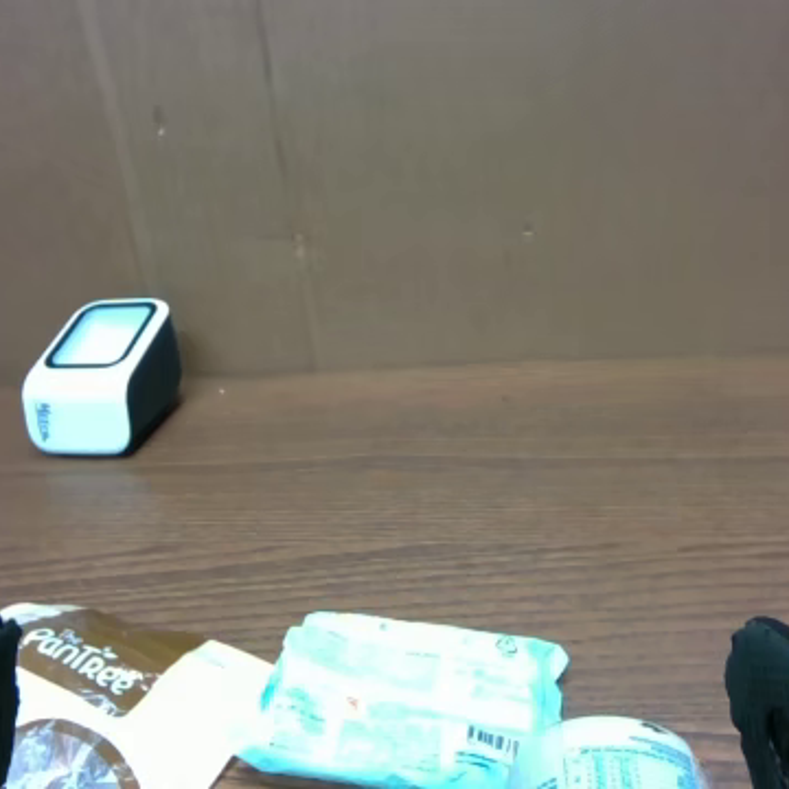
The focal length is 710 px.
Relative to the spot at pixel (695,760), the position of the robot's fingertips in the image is higher.
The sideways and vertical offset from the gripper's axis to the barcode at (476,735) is 3.2 centimetres to the right and 15.7 centimetres down.
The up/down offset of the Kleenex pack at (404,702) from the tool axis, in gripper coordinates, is 15.8 centimetres down.
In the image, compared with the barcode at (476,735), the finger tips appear higher.
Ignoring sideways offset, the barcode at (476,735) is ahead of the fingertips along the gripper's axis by 11.7 centimetres.
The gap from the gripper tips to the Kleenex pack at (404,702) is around 20.7 centimetres.
